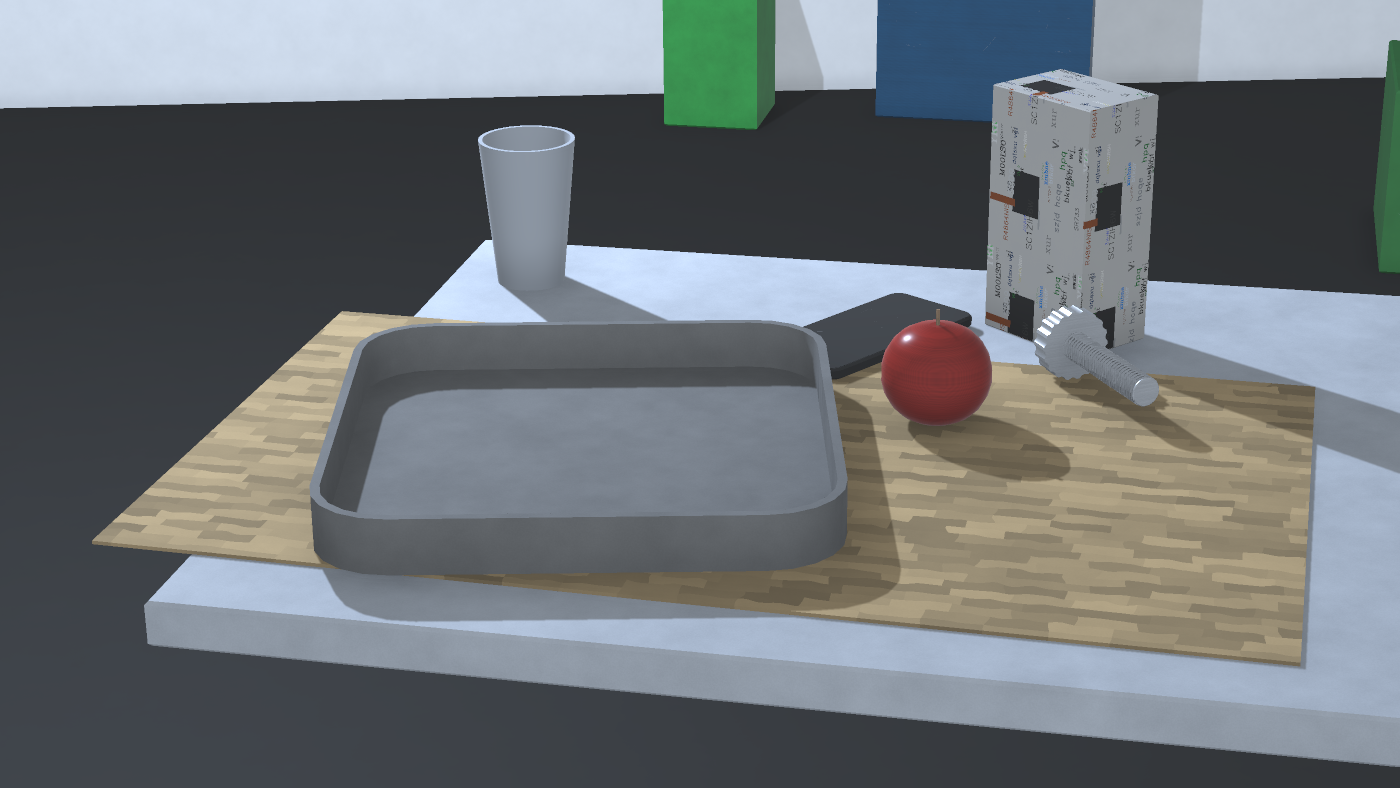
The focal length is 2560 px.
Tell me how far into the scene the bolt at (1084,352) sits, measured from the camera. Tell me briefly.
Approximately 1.67 metres.

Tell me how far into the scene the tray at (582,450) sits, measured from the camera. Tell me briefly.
Approximately 1.59 metres.

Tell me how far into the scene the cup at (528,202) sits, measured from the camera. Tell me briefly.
Approximately 1.85 metres.

